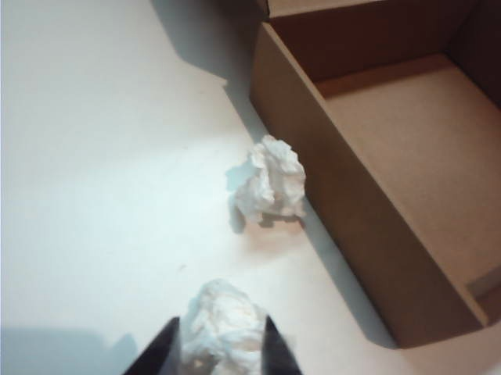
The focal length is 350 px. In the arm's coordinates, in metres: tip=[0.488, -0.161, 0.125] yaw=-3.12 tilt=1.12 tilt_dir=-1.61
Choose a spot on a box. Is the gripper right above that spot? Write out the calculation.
Box: pixel (381, 89)
Going straight down, the gripper lands at: (214, 363)
Gap right in the image ≈ 0.114 m
Gap up in the image ≈ 0.204 m
Image right, in the arm's axes = (cos(yaw), sin(yaw)) = (cos(-3.12), sin(-3.12)) = (-1.000, -0.022)
Image up, in the arm's axes = (-sin(yaw), cos(yaw)) = (0.022, -1.000)
Move = gap right × image right + gap up × image up = 0.114 × (-1.000, -0.022) + 0.204 × (0.022, -1.000) = (-0.110, -0.207) m
Target = tip + move = (0.488, -0.161) + (-0.110, -0.207) = (0.378, -0.368) m
Distance to move = √((-0.110)² + (-0.207)²) = 0.234 m
Lined up (within 0.02 m)? 0.234 ≥ 0.02, so no
